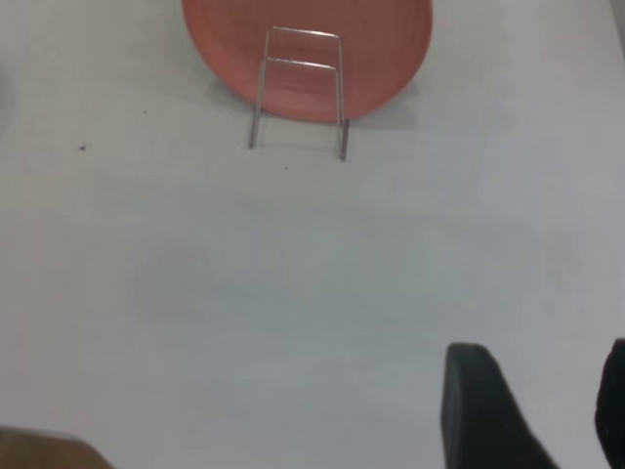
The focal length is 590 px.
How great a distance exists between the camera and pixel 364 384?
433 mm

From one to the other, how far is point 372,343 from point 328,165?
0.563ft

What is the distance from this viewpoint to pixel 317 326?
1.494 feet

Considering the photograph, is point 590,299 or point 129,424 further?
point 590,299

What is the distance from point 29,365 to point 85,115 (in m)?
0.239

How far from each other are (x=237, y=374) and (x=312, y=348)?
5.8cm

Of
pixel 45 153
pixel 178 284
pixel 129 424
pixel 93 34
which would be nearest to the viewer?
pixel 129 424

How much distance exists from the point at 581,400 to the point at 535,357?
42 mm

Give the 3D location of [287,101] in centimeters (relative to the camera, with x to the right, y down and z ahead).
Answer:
(-1.8, -12.7, 54.4)

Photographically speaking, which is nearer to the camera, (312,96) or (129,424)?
(129,424)

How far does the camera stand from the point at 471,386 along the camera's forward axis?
10.4 centimetres

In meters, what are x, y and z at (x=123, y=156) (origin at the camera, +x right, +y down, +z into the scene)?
(-0.163, -0.074, 0.531)

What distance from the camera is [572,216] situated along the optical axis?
518mm

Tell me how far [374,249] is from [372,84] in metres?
0.152

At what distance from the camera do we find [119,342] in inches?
17.41

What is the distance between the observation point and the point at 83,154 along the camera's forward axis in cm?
53.0

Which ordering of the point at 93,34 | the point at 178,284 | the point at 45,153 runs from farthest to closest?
the point at 93,34, the point at 45,153, the point at 178,284

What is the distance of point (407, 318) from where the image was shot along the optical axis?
1.517 feet

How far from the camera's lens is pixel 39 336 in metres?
0.442

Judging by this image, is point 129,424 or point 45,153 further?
point 45,153

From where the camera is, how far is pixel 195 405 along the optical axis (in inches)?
16.58

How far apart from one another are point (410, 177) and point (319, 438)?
0.242 m

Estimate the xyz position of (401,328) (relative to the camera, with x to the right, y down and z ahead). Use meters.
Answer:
(0.073, 0.069, 0.457)
